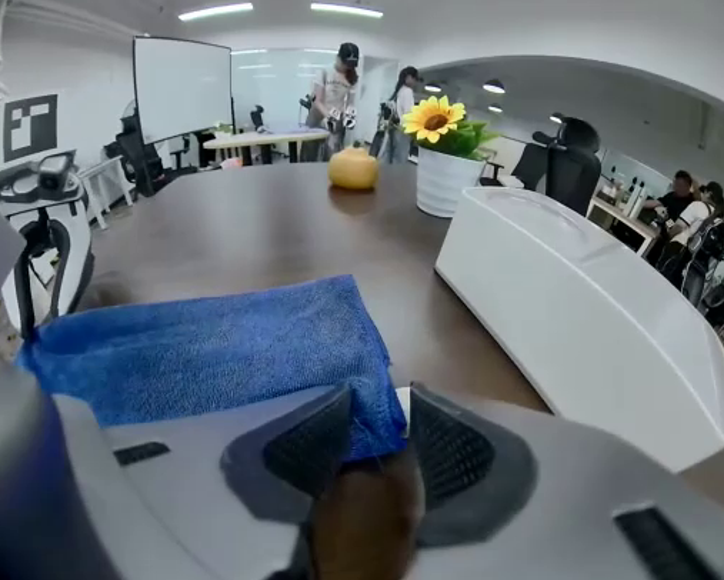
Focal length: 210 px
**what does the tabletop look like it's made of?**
dark brown wood or laminate

**Would you say the spot at pixel (200, 406) is behind the spot at pixel (310, 257), depth-wise, from the camera's view? Return a boolean.**
false

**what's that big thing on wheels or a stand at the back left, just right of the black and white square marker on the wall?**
it's a whiteboard.

**From where the camera sits, does the spot at pixel (326, 315) lie nearer than the spot at pixel (446, 130)? Return a boolean.**
true

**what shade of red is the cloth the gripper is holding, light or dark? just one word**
blue

**Which of the sunflower pot seen at (440, 185) and the spot at pixel (300, 356) is at the front, depth-wise?**
the spot at pixel (300, 356)

